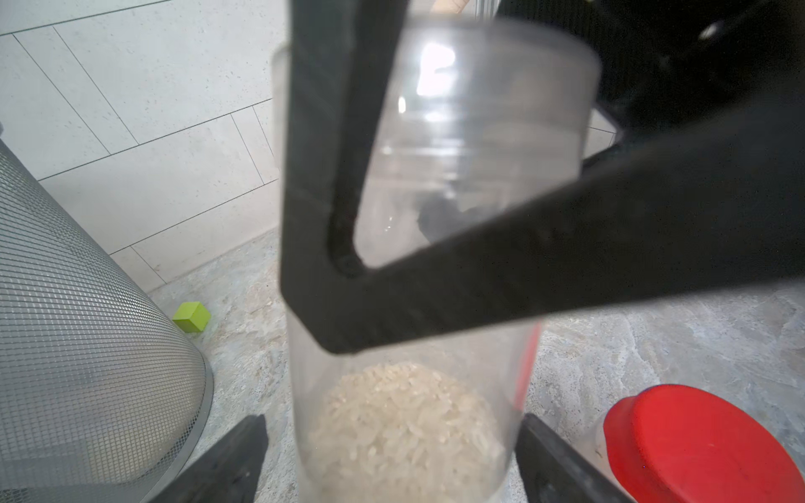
From the camera's view, is it false that the red-lidded jar is to the right of the gripper? no
If a tape measure were stretched from the red-lidded jar to the small green cube located at (191, 317), which way would it unroll in the image, left or right? left
Suppose the red-lidded jar and the small green cube located at (191, 317) were shifted, keeping their distances from the camera, so it looked straight through both. Which would be in front, the red-lidded jar or the small green cube located at (191, 317)? the red-lidded jar
